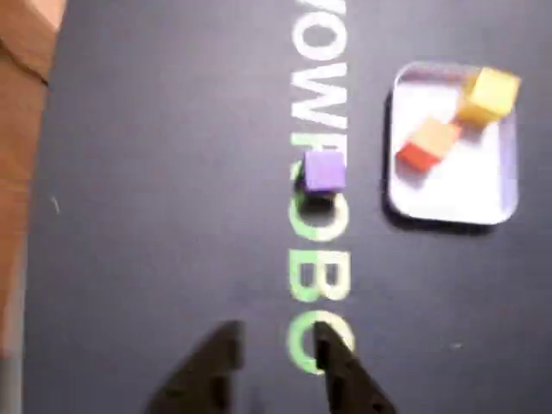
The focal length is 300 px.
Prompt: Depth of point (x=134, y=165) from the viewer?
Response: 23.6 centimetres

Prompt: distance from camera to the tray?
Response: 23.7 centimetres

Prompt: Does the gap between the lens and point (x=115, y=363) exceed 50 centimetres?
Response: no

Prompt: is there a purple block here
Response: yes

